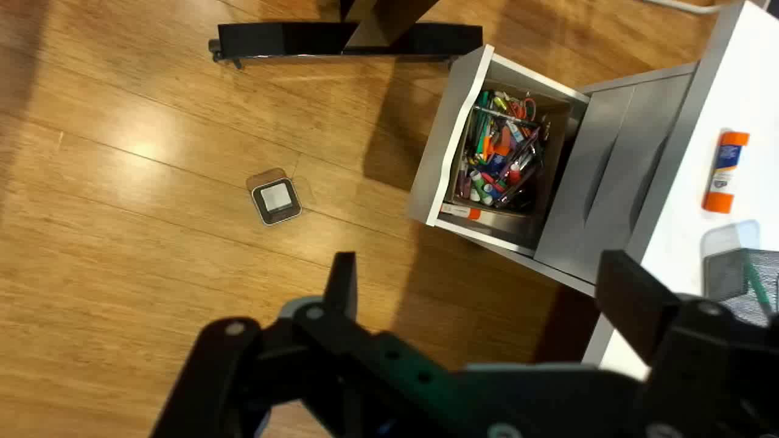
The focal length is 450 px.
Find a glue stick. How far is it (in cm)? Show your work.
Pixel: (726, 172)
Endpoints: (714, 212), (735, 130)
Span in the image = √((735 − 714)² + (212 − 130)²) = 85 px
True span ≈ 11.0 cm
Depth = focal length × true span / span in the image = 450 × 11.0 / 85 = 58.2 cm
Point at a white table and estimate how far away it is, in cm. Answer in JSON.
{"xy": [754, 79], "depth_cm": 59.5}
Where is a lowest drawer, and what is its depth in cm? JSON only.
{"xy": [441, 146], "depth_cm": 84.9}
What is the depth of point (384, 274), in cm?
130.1
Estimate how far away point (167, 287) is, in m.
1.17
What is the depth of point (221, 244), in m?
1.19
